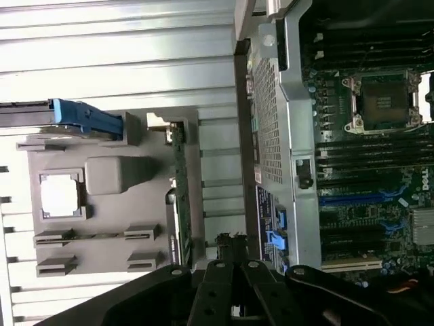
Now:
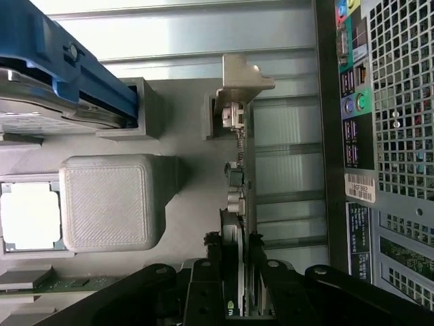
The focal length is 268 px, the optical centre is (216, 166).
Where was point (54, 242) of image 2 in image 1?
[74, 211]
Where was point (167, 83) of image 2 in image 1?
[142, 111]
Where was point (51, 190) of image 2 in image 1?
[71, 179]
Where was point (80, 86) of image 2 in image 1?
[91, 125]
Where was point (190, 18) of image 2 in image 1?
[158, 69]
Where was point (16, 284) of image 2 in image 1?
[51, 236]
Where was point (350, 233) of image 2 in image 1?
[259, 205]
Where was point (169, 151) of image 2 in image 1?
[145, 154]
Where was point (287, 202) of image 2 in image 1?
[222, 186]
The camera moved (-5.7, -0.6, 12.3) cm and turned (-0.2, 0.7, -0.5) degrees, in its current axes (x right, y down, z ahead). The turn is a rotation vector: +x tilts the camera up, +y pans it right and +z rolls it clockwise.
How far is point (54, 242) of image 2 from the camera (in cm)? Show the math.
In image 1: (74, 211)
Lens distortion: small
With the camera's turn undone = (74, 211) rotated by (0.2, -0.7, 0.5) degrees = (69, 209)
Parallax in y = 209 - 242 = -33 px
Pixels from centre = 209 - 166 = 43 px
Depth = (focal length × move down - pixels from centre × move ahead) / parallax = (268 × (-0.6) - 43 × 12.3) / (-33) = (-160.8 - 528.9) / (-33) = -689.7 / (-33) = 20.9 cm
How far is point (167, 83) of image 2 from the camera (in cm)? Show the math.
In image 1: (142, 111)
Lens distortion: small
With the camera's turn undone = (142, 111) rotated by (0.2, -0.7, 0.5) degrees = (139, 109)
Parallax in x = 139 - 167 = -28 px
Pixels from centre = 139 - 216 = -77 px
Depth = (focal length × move right - pixels from centre × move ahead) / parallax = (268 × (-5.7) - (-77) × 12.3) / (-28) = (-1527.6 - (-947.1)) / (-28) = -580.5 / (-28) = 20.7 cm
